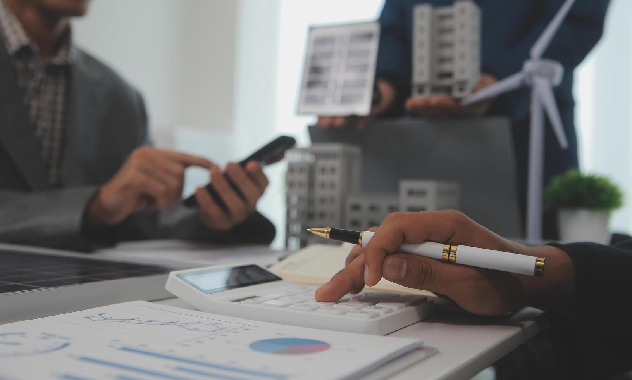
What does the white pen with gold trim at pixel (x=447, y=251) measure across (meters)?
0.011 m
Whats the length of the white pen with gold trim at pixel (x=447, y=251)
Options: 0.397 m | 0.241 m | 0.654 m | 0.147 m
0.147 m
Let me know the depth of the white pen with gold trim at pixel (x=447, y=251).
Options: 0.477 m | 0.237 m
0.477 m
